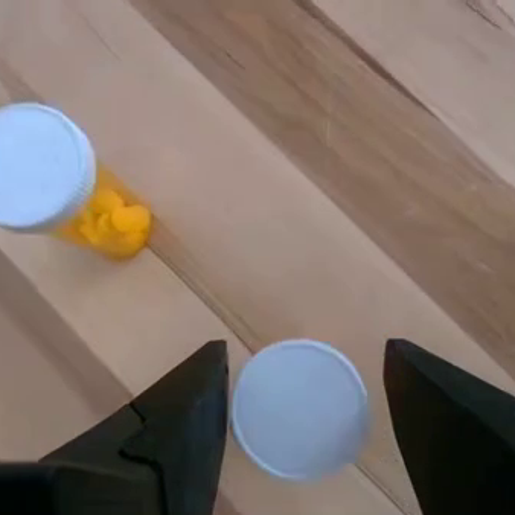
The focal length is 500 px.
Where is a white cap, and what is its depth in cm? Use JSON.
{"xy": [29, 154], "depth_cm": 10.0}
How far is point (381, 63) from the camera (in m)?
0.163
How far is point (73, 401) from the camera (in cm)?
15.5
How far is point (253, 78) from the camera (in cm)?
16.5
